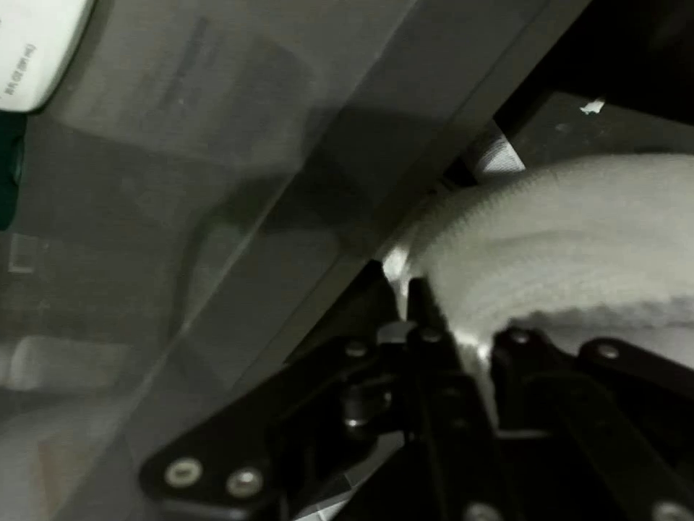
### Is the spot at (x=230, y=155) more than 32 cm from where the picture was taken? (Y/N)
N

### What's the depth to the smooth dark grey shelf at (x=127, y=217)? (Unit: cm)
19

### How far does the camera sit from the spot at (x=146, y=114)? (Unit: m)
0.19

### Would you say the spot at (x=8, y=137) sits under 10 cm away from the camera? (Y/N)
N

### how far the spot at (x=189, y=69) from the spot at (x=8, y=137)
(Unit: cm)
14

